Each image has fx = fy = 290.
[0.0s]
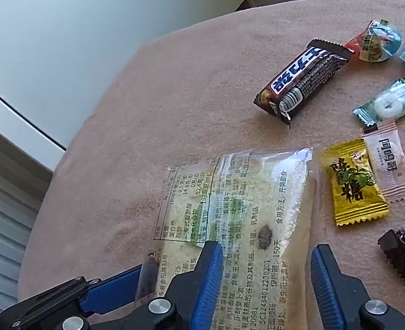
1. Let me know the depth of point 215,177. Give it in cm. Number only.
14.8
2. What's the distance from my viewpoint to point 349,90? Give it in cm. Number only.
17.6
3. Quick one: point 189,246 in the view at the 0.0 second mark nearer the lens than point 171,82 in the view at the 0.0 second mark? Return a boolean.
True
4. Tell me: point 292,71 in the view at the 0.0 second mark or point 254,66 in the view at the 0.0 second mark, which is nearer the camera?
point 292,71 in the view at the 0.0 second mark
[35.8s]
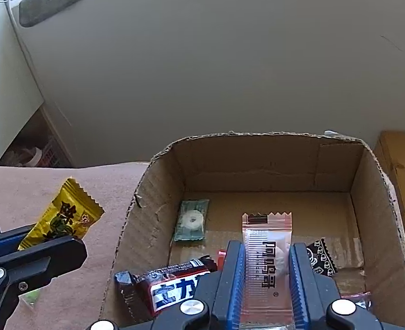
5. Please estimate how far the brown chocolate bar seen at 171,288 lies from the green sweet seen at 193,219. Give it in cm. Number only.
8.3
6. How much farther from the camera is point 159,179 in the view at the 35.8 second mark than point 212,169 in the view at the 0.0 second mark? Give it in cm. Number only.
8.3
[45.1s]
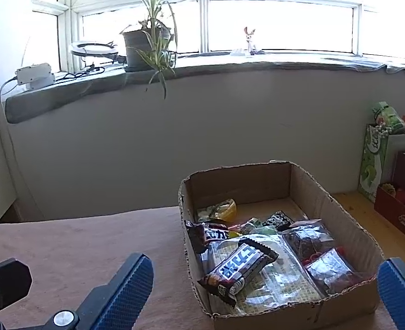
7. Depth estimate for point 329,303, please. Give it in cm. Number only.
19.3
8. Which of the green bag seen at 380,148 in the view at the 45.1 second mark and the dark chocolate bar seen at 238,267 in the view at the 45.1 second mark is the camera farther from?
green bag
